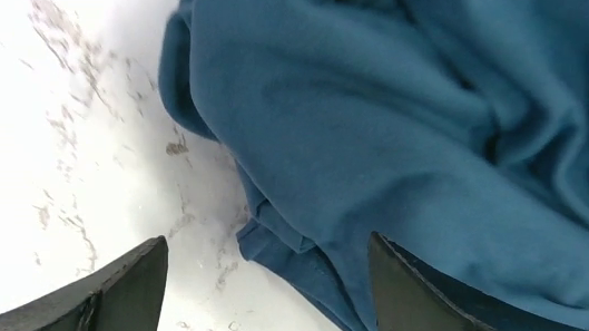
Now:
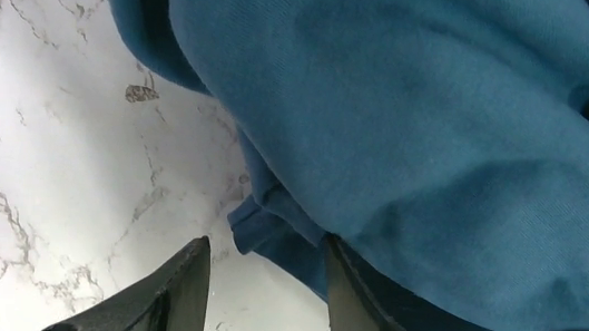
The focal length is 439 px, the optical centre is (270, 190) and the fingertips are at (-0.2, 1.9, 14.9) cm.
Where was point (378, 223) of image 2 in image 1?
[339, 230]
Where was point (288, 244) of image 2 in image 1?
[281, 254]
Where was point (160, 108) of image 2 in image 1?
[189, 158]
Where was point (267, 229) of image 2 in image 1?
[263, 240]
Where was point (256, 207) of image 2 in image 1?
[255, 224]
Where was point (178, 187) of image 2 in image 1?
[201, 214]
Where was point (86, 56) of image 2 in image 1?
[142, 125]
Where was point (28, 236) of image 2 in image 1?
[95, 250]
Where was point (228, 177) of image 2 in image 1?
[236, 207]
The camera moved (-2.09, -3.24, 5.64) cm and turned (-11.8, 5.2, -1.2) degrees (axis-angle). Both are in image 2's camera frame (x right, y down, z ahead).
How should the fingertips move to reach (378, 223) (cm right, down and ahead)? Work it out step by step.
In image 1: (339, 230)
Lens distortion: small
Without the rotation = (339, 230) rotated by (11.8, -5.2, 1.2) degrees = (299, 140)
Parallax in y = 140 − 223 = -83 px
Pixels from centre = 140 − 190 = -50 px
Depth = (focal length × move down − pixels from centre × move ahead) ÷ parallax = (439 × (-3.24) − (-50) × 5.64) ÷ (-83) = (-1422.36 − (-282)) ÷ (-83) = -1140.36 ÷ (-83) = 13.7 cm
Right of the camera = (x − centre x) × depth ÷ focal length = (378 − 270) × 13.7 ÷ 439 = 3.4 cm
Down from the camera = (y − centre y) × depth ÷ focal length = (223 − 190) × 13.7 ÷ 439 = 1.0 cm
From the fingertips = (right, down, depth) − fingertips = (3.4, 1.0, 13.7) − (-0.2, 1.9, 14.9) = (3.6, -0.9, -1.2) cm
Between the fingers? maybe
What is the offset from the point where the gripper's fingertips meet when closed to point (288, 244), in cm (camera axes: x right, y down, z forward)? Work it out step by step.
In image 1: (281, 254)
Lens distortion: small
Without the rotation = (281, 254) rotated by (11.8, -5.2, 1.2) degrees = (241, 163)
Parallax in y = 163 − 244 = -81 px
Pixels from centre = 163 − 190 = -27 px
Depth = (focal length × move down − pixels from centre × move ahead) ÷ parallax = (439 × (-3.24) − (-27) × 5.64) ÷ (-81) = (-1422.36 − (-152.28)) ÷ (-81) = -1270.08 ÷ (-81) = 15.7 cm
Right of the camera = (x − centre x) × depth ÷ focal length = (288 − 270) × 15.7 ÷ 439 = 0.6 cm
Down from the camera = (y − centre y) × depth ÷ focal length = (244 − 190) × 15.7 ÷ 439 = 1.9 cm
From the fingertips = (right, down, depth) − fingertips = (0.6, 1.9, 15.7) − (-0.2, 1.9, 14.9) = (0.8, 0.0, 0.8) cm
Between the fingers? yes
